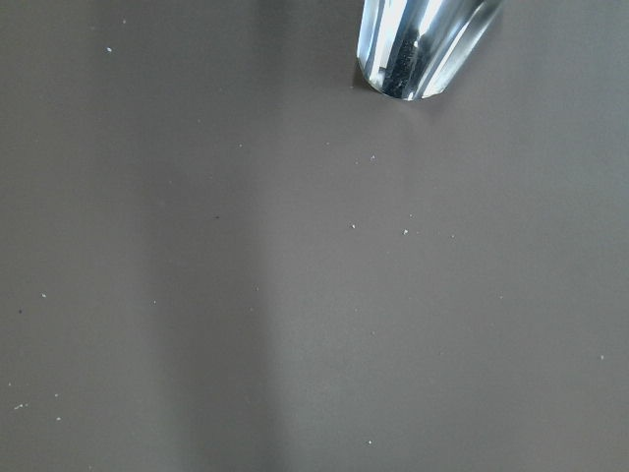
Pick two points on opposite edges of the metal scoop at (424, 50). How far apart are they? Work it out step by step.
Physical size ≈ 8.1 cm
Opposite edges: (356, 50), (472, 50)
Apparent size = 472 − 356 = 116 px
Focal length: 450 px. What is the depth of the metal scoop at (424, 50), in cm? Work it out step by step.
Distance = focal length × physical size ÷ apparent size = 450 × 8.1 ÷ 116 = 31.4 cm
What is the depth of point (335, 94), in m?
0.343
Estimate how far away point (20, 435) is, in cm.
38.2
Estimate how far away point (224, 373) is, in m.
0.374
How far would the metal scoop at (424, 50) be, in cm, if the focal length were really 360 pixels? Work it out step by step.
Distance = focal length × physical size ÷ apparent size = 360 × 8.1 ÷ 116 = 25.1 cm
